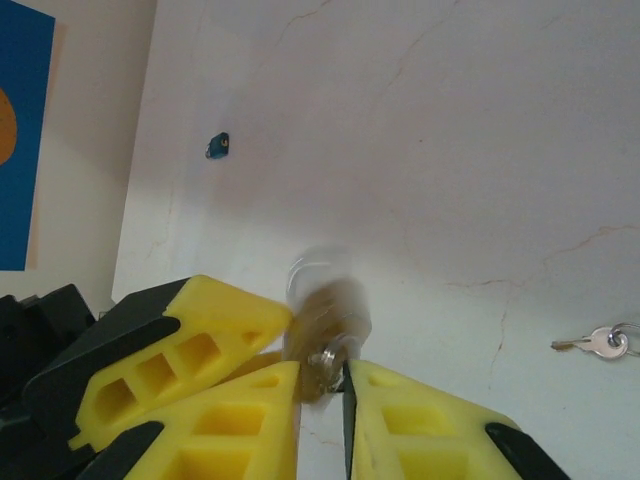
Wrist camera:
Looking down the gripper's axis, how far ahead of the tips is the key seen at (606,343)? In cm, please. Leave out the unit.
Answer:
7
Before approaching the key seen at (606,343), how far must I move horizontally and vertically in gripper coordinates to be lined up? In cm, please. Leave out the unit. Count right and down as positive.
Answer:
(13, 5)
